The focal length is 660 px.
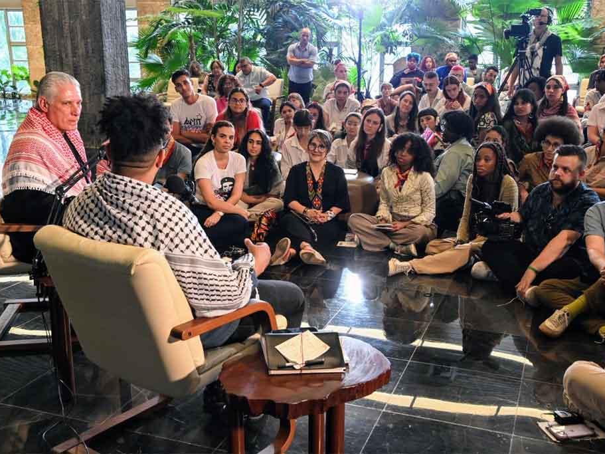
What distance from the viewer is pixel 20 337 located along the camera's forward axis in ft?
11.3

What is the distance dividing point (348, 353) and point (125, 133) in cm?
102

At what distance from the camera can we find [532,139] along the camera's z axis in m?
5.93

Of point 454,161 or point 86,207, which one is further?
point 454,161

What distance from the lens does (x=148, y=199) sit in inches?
82.0

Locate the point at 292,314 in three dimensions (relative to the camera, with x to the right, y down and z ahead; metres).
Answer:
(-0.04, 0.37, 2.84)

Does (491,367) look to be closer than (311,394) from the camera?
No

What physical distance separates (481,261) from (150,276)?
121 inches

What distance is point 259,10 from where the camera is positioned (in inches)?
457

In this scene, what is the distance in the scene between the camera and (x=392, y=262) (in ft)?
15.0

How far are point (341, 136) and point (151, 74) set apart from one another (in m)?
6.29

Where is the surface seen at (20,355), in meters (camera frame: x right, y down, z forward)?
(-1.40, 0.64, 3.26)

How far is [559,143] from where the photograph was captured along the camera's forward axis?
198 inches

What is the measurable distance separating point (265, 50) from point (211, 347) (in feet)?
33.9

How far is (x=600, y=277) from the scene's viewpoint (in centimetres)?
372

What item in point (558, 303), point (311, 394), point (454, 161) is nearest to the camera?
point (311, 394)

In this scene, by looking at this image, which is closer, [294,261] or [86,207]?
[86,207]

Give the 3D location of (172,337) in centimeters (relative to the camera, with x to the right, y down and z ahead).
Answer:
(-40, 34, 201)

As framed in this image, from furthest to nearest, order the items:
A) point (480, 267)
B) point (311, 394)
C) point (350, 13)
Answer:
1. point (350, 13)
2. point (480, 267)
3. point (311, 394)

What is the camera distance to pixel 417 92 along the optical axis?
881 centimetres

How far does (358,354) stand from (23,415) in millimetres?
1512

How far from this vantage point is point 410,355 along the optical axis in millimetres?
3265

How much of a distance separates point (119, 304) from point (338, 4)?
11.3 meters
